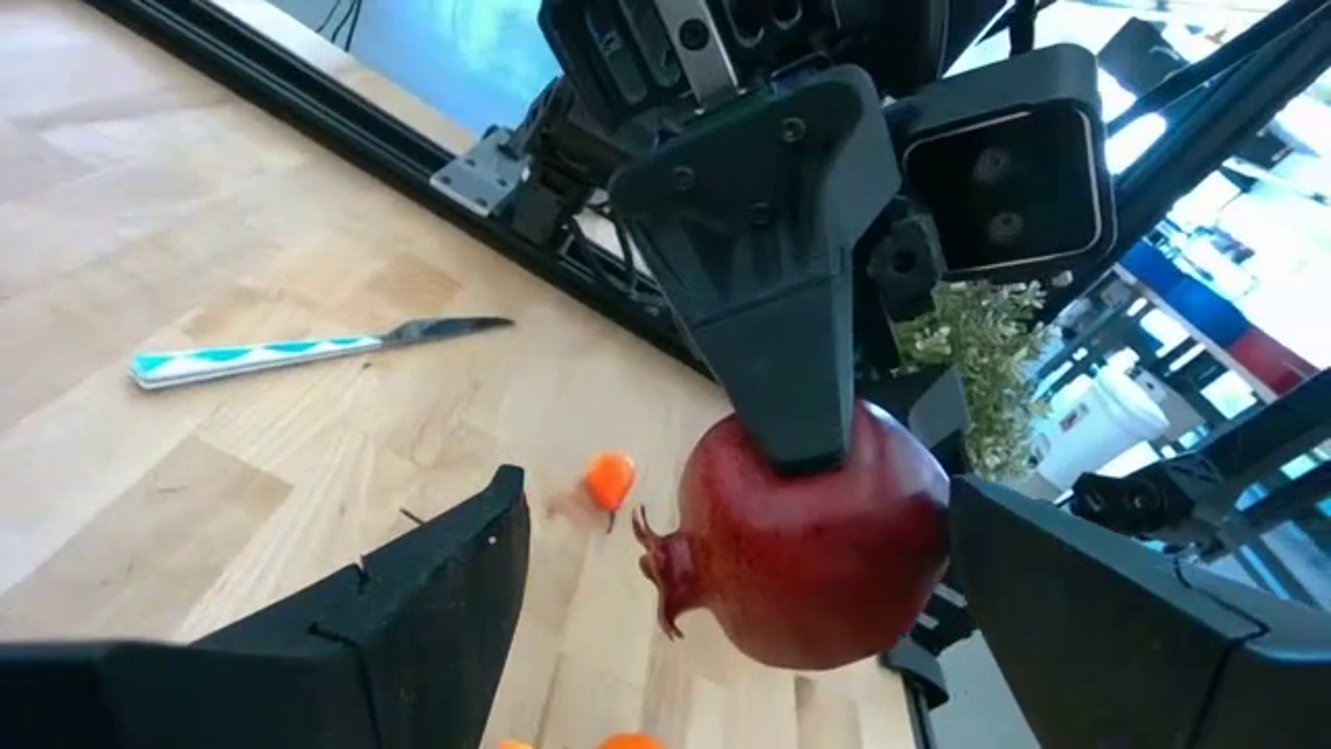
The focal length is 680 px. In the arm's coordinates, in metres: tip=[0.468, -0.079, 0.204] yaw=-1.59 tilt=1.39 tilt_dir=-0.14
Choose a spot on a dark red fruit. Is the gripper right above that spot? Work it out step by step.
Dark red fruit: at (818, 546)
Where the gripper would land: (733, 498)
Gap right in the image ≈ 0.010 m
Gap up in the image ≈ -0.011 m
Image right, in the arm's axes = (cos(yaw), sin(yaw)) = (cos(-1.59), sin(-1.59)) = (-0.019, -1.000)
Image up, in the arm's axes = (-sin(yaw), cos(yaw)) = (1.000, -0.019)
Move = gap right × image right + gap up × image up = 0.010 × (-0.019, -1.000) + (-0.011) × (1.000, -0.019) = (-0.011, -0.010) m
Target = tip + move = (0.468, -0.079) + (-0.011, -0.010) = (0.457, -0.089) m
Distance to move = √((-0.011)² + (-0.010)²) = 0.015 m
Lined up (within 0.02 m)? 0.015 < 0.02, so yes
